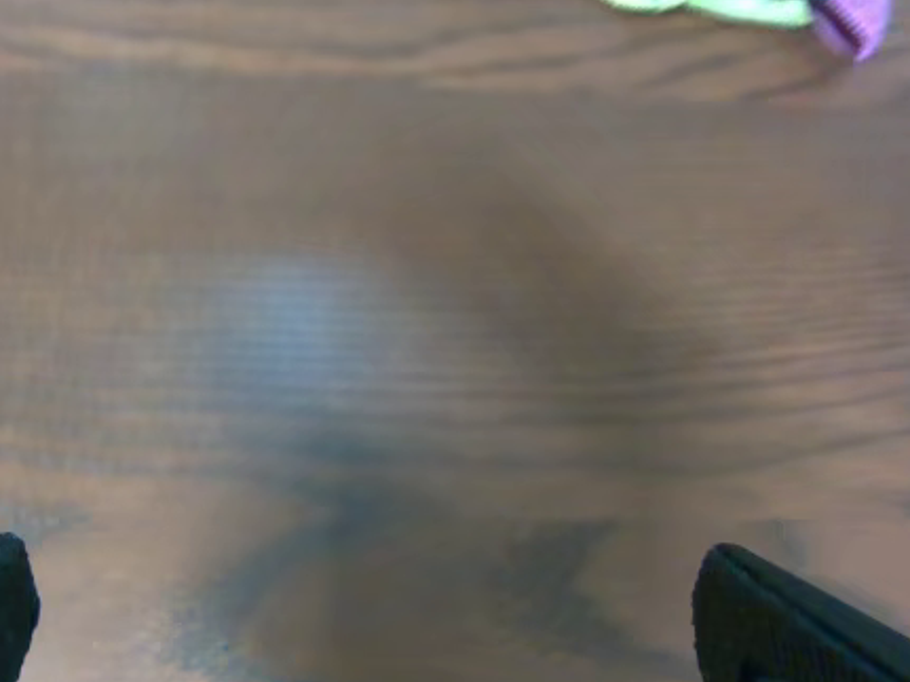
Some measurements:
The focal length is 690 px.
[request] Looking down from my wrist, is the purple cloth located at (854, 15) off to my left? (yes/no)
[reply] No.
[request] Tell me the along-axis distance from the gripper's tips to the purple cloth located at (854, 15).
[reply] 0.253 meters.
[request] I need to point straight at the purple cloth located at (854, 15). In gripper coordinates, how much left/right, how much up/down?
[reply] 0.212 meters to the right, 0.078 meters up.
